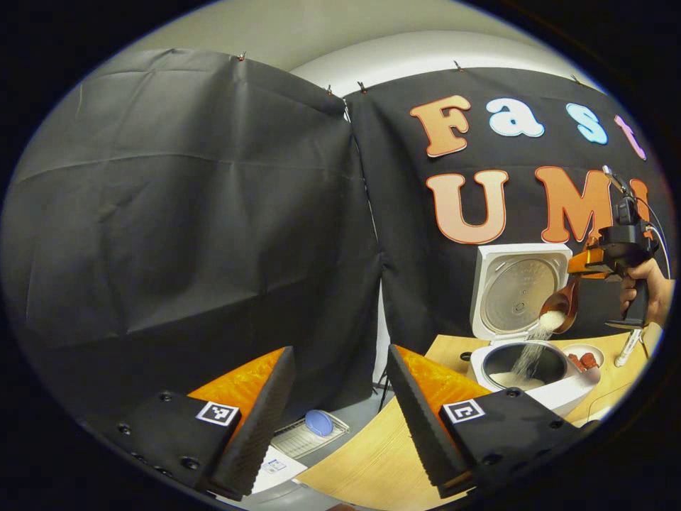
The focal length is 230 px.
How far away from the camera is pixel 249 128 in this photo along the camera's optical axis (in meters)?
0.523

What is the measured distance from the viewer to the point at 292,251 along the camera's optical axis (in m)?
0.623

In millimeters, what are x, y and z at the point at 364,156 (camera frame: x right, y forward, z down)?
(119, 1029, -560)

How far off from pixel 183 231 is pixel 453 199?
36.11 inches

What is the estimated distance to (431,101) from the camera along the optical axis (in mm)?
766

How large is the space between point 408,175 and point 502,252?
71.5 centimetres

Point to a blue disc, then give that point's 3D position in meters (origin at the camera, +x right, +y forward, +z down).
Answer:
(322, 423), at (-0.095, 0.905, 1.029)

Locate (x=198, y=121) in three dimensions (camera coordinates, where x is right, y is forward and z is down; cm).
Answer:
(-35.0, 38.5, -38.3)

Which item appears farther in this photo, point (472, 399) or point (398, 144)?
point (398, 144)

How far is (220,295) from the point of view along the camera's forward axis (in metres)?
0.430

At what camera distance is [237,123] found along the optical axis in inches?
19.17

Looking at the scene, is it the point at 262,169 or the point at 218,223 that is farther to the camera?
the point at 262,169

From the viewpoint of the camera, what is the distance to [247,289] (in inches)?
19.24

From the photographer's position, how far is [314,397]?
82.2 centimetres

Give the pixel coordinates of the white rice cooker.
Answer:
[560, 394]

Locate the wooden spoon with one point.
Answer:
[560,309]

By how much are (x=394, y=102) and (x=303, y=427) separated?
6.744 ft

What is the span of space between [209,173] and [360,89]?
1149mm

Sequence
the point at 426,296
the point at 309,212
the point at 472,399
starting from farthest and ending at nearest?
the point at 426,296
the point at 309,212
the point at 472,399

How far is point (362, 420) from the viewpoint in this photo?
1.122m
